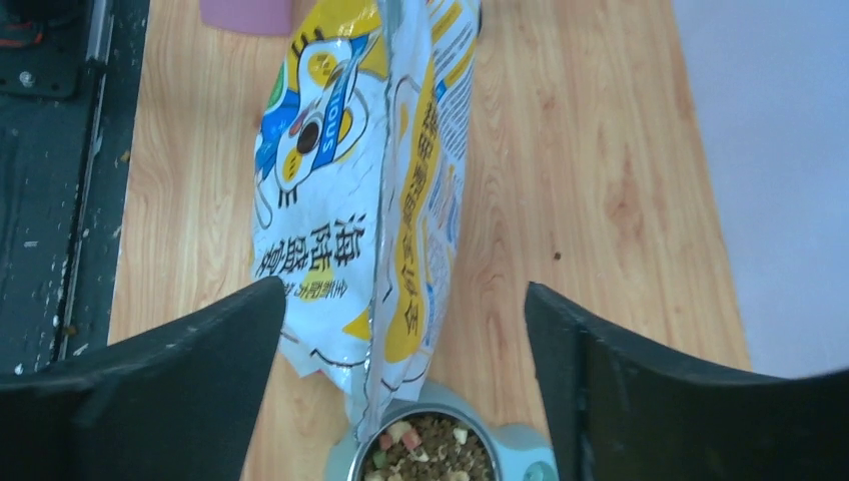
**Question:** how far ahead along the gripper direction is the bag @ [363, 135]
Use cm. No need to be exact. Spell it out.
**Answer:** Ten centimetres.

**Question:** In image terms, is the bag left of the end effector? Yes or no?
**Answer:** Yes.

